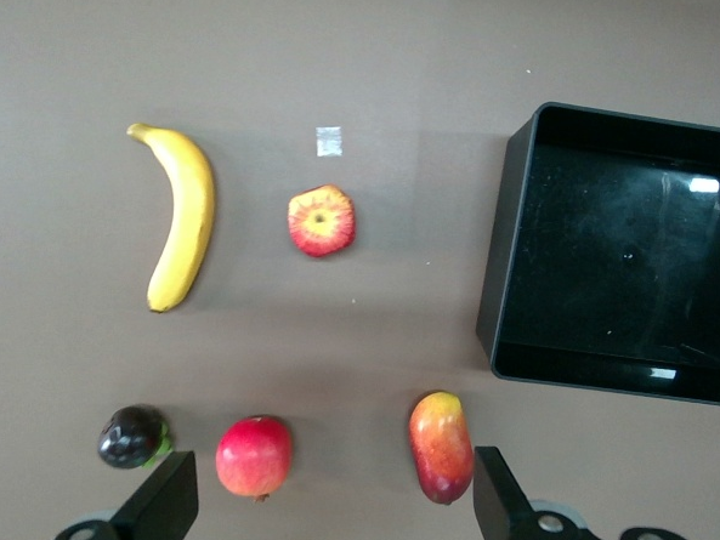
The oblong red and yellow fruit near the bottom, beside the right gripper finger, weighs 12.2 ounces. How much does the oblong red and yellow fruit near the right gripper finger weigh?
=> 12.2 ounces
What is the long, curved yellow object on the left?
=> A banana
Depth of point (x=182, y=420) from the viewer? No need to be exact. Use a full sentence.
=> Along the camera's viewing axis, point (x=182, y=420) is 522 mm out.
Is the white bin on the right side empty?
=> The bin on the right looks empty, but it is black, not white.
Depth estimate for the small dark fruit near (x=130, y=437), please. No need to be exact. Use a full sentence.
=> The image puts the small dark fruit near (x=130, y=437) at a depth of 474 mm.
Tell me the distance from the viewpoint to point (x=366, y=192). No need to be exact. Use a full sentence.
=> Measured from the camera, point (x=366, y=192) is 493 mm away.
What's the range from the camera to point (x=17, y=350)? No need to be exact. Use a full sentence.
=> The image puts point (x=17, y=350) at a depth of 512 mm.
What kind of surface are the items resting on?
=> They are resting on a plain, flat, greyish-brown surface.
